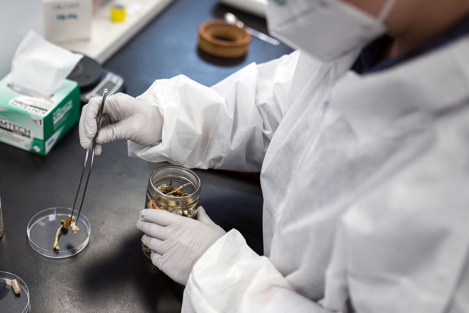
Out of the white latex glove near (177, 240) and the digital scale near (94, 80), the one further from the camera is the digital scale.
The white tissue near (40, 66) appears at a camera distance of 1.006 meters.
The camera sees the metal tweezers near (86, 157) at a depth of 0.875 meters.
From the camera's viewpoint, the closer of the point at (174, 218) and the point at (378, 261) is the point at (378, 261).
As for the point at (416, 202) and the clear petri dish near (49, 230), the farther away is the clear petri dish near (49, 230).
